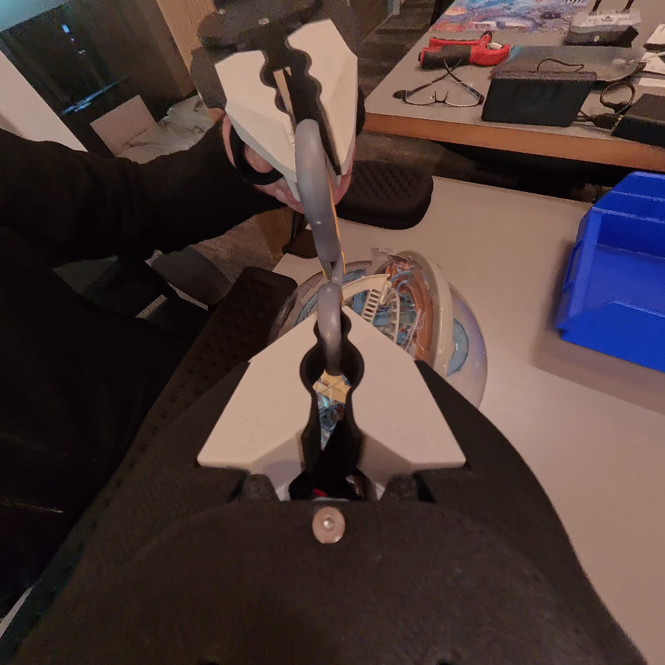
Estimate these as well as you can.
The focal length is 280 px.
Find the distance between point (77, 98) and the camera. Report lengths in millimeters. 1991 millimeters
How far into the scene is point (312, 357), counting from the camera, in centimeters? 10.0 centimeters
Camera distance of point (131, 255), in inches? 16.0 inches
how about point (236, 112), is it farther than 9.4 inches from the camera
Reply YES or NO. NO
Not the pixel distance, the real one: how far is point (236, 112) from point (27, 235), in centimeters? 33.2 centimeters
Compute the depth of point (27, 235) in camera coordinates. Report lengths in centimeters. 29.9 centimeters
